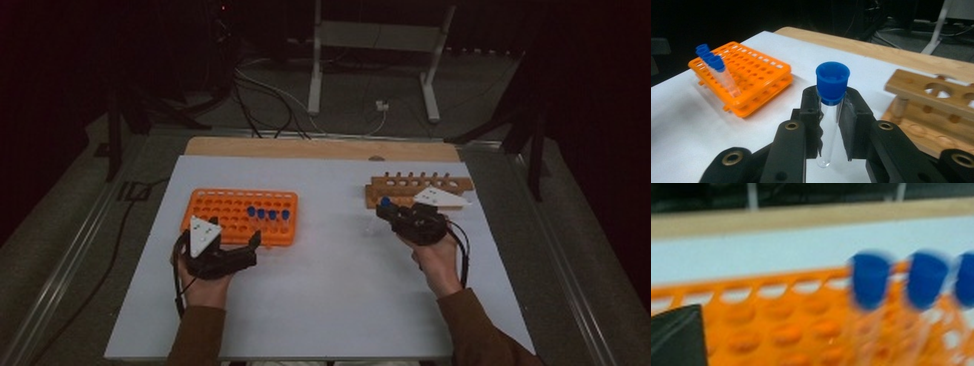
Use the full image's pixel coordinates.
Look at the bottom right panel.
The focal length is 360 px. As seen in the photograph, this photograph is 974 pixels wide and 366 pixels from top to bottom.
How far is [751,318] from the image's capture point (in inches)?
8.42

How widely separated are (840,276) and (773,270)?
0.103 metres

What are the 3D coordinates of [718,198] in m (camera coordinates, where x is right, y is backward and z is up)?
(-0.488, -1.997, 0.393)

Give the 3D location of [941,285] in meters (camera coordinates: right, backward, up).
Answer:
(0.048, -0.130, -0.004)

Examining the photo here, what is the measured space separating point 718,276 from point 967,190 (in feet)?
7.587

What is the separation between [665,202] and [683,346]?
1987mm

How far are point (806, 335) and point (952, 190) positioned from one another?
7.670 ft

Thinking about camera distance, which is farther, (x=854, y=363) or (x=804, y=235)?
(x=804, y=235)

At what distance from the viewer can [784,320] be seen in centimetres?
20.9

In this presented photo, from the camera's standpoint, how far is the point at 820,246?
37.8 cm

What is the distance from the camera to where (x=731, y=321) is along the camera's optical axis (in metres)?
0.212

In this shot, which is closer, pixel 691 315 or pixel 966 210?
pixel 691 315

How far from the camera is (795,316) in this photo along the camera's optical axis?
21.1cm

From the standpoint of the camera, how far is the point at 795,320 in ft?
0.685

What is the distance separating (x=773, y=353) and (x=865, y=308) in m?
0.069

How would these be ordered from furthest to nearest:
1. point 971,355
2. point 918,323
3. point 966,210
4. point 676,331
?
point 966,210
point 971,355
point 918,323
point 676,331

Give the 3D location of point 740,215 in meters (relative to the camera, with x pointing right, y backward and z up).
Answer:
(-0.090, -0.477, 0.074)

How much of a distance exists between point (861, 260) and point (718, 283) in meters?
0.128

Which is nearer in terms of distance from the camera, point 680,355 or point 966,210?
point 680,355

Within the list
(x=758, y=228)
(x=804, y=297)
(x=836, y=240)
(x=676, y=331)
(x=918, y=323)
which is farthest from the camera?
(x=758, y=228)

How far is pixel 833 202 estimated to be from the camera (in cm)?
199.5

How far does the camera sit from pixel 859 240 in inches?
15.44

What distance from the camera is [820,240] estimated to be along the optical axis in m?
0.389
